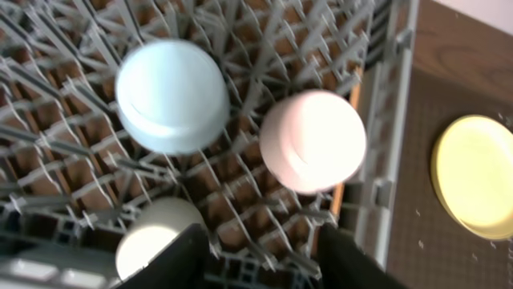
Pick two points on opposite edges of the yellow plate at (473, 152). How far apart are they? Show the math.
Physical size ≈ 18.0 cm
Opposite edges: (472, 116), (472, 231)
Size in pixels = 231 − 116 = 115 px
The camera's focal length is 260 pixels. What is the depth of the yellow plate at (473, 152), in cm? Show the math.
Depth = focal length × physical size ÷ size in pixels = 260 × 18.0 ÷ 115 = 40.7 cm
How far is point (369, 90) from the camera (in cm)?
35.3
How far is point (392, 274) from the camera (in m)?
0.354
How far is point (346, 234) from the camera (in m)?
0.312
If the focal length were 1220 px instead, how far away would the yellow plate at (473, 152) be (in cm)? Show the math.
Depth = focal length × physical size ÷ size in pixels = 1220 × 18.0 ÷ 115 = 191.0 cm
